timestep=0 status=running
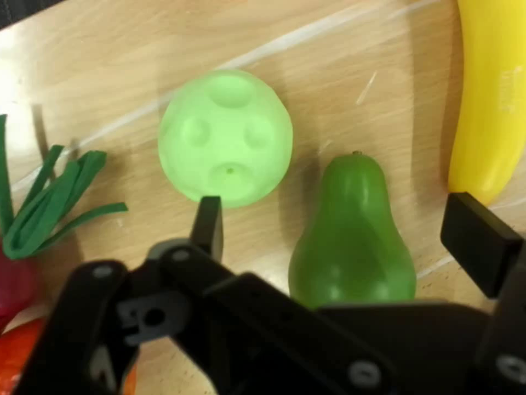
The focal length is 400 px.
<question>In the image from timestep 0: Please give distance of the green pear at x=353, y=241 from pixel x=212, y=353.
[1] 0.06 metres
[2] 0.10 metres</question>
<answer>2</answer>
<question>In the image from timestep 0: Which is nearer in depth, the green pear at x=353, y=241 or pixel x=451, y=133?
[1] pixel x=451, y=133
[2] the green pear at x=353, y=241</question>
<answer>2</answer>
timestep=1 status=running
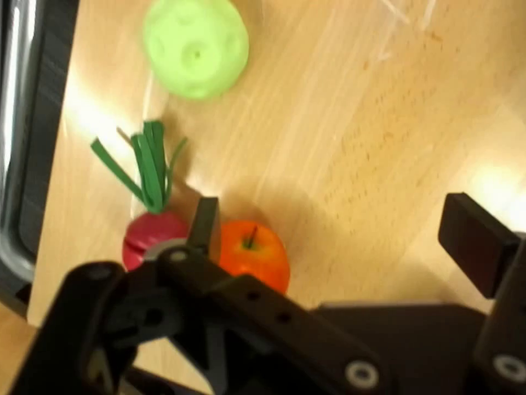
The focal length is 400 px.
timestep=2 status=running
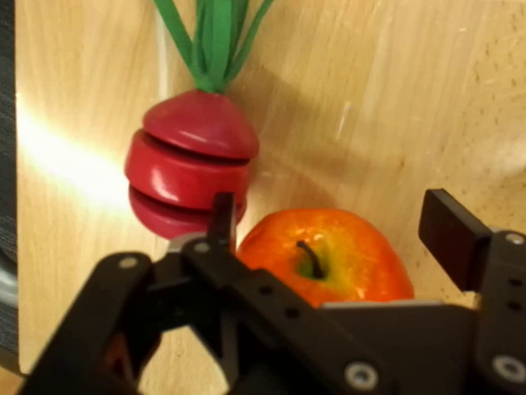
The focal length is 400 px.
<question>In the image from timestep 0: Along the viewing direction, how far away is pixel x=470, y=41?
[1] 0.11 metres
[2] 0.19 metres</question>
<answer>2</answer>
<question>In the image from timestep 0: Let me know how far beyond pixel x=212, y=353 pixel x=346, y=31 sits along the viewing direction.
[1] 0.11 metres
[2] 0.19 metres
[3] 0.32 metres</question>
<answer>1</answer>
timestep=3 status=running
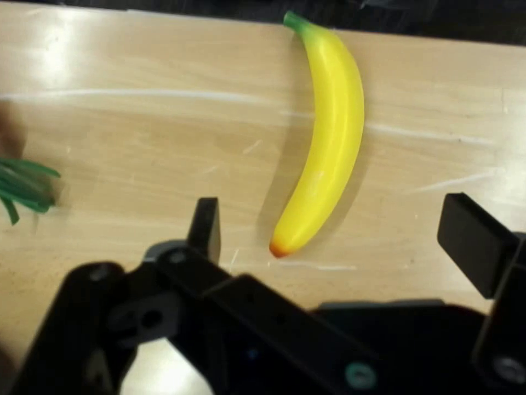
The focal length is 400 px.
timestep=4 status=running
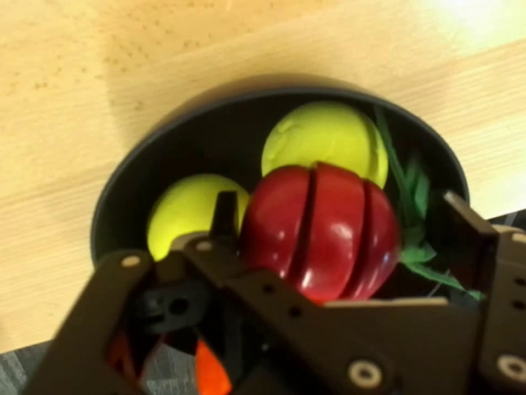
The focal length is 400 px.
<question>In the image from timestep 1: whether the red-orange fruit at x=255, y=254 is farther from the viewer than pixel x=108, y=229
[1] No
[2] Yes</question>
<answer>1</answer>
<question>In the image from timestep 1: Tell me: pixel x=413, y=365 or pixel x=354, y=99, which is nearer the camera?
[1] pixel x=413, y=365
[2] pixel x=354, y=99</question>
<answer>1</answer>
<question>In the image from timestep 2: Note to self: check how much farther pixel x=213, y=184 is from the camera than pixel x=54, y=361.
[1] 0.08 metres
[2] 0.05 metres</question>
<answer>1</answer>
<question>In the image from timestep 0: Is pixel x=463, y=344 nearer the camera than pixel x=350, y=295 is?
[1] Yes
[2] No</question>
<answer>1</answer>
